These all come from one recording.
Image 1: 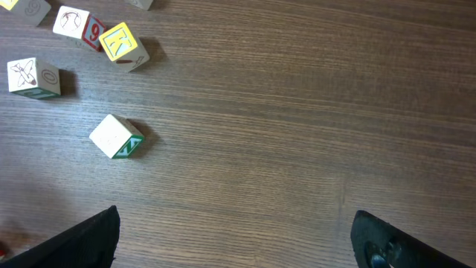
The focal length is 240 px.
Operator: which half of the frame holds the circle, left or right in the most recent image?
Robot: Left
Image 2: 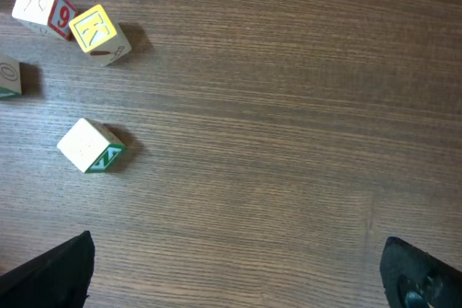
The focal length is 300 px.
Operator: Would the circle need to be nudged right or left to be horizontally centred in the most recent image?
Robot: Right
